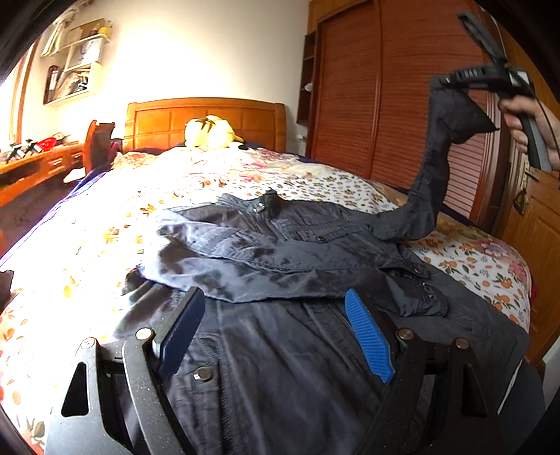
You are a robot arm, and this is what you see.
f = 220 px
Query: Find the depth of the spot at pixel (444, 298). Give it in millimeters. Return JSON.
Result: {"result_mm": 237}
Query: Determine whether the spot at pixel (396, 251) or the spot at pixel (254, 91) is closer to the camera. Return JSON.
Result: {"result": "spot at pixel (396, 251)"}
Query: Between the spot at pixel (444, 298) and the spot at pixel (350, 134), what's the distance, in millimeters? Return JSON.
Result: {"result_mm": 1232}
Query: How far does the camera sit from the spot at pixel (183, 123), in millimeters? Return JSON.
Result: {"result_mm": 1446}
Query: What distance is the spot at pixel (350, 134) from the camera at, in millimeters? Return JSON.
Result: {"result_mm": 1204}
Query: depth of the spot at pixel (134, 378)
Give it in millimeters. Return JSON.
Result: {"result_mm": 46}
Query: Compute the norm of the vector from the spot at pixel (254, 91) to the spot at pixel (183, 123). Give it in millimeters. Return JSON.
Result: {"result_mm": 696}
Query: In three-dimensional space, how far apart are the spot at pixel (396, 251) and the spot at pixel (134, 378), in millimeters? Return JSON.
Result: {"result_mm": 425}
